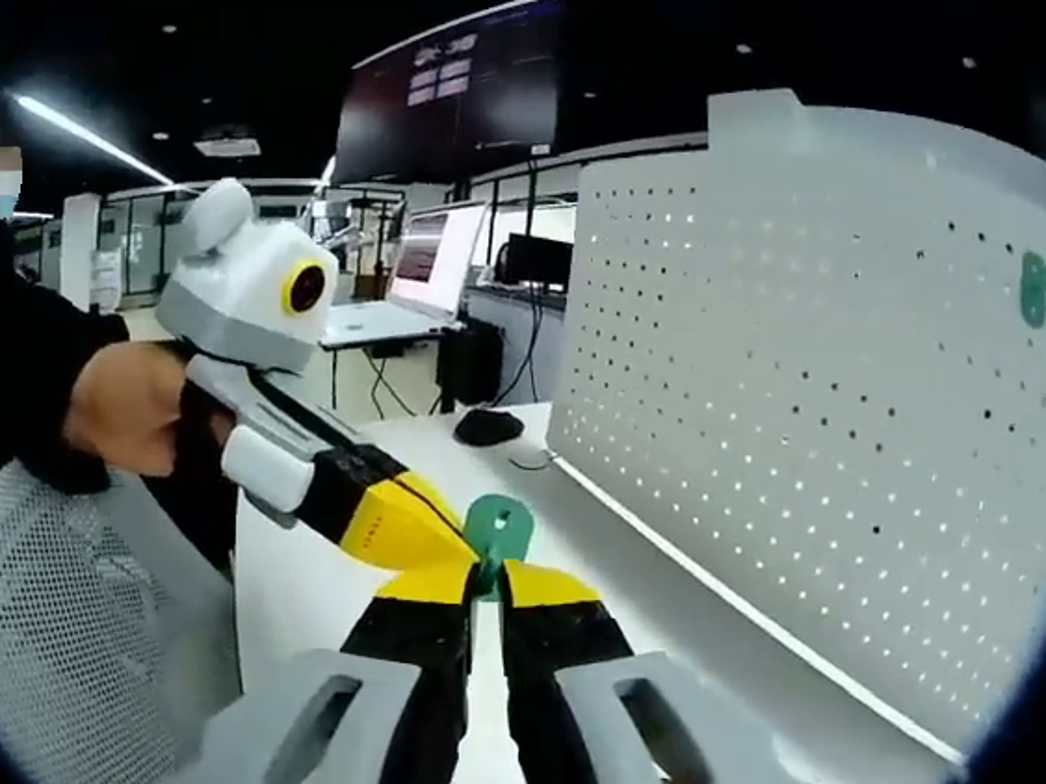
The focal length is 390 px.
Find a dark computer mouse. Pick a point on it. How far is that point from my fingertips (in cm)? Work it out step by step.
Where the fingertips would meet: at (513, 536), depth ≈ 12.8 cm
Dark computer mouse: at (485, 426), depth ≈ 55.2 cm
Forward = object depth − fingertip depth = 55.2 − 12.8 = 42.4 cm
Right of the fingertips ≈ -0.4 cm
Down from the fingertips ≈ 1.6 cm
Distance = √(forward² + right² + down²) = √(42.4² + (-0.4)² + 1.6²) = 42.4 cm
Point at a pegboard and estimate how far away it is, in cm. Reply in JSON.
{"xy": [807, 376], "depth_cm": 20.8}
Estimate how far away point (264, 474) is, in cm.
11.4
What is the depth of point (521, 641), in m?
0.064
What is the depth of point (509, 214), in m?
5.325
